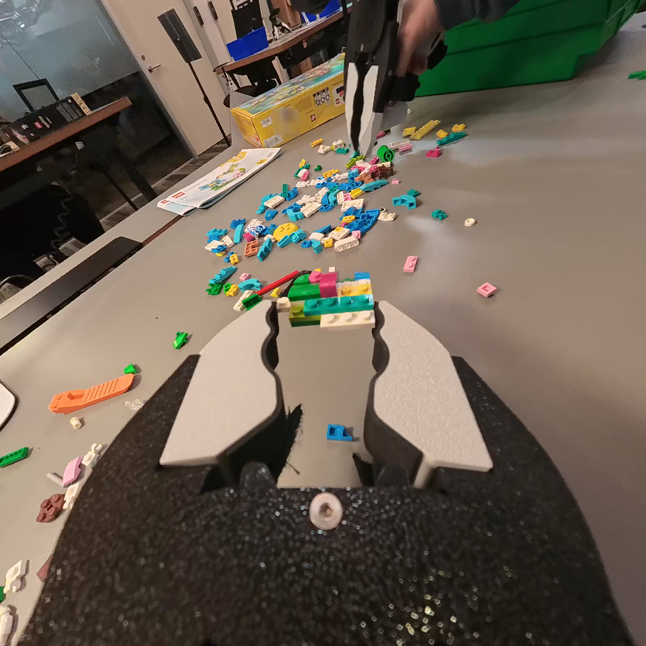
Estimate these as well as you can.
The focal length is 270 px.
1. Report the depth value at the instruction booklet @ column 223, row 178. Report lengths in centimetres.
50.1 centimetres
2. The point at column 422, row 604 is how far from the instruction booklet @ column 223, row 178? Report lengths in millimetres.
588 millimetres
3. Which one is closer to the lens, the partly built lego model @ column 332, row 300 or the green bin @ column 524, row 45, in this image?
the partly built lego model
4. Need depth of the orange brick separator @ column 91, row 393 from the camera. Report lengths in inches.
9.2 inches
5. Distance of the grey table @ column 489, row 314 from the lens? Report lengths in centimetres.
17.9 centimetres
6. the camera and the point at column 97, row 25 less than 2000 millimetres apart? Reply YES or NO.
NO
